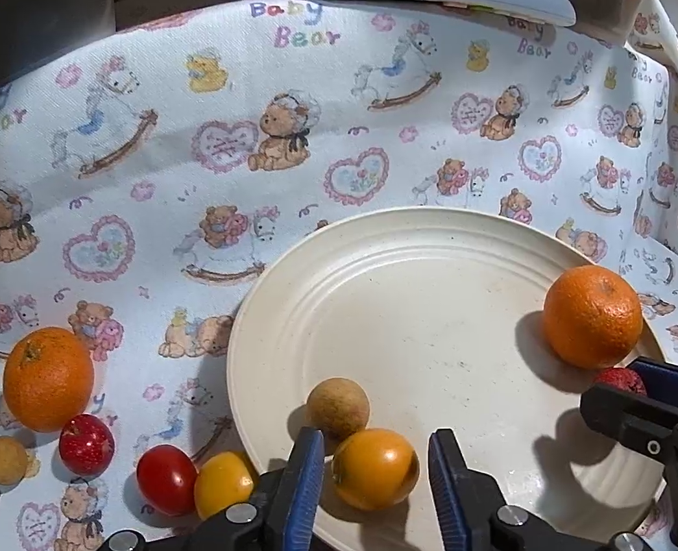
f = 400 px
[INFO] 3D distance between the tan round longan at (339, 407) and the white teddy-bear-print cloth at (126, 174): 13 cm
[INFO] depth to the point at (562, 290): 16 cm
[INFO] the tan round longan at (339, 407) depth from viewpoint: 13 cm
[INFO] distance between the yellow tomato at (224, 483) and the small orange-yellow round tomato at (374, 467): 5 cm
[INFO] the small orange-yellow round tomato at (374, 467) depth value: 11 cm
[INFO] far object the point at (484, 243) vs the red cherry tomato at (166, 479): the point at (484, 243)
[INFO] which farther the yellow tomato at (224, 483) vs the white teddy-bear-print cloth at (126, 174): the white teddy-bear-print cloth
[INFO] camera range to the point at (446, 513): 8 cm
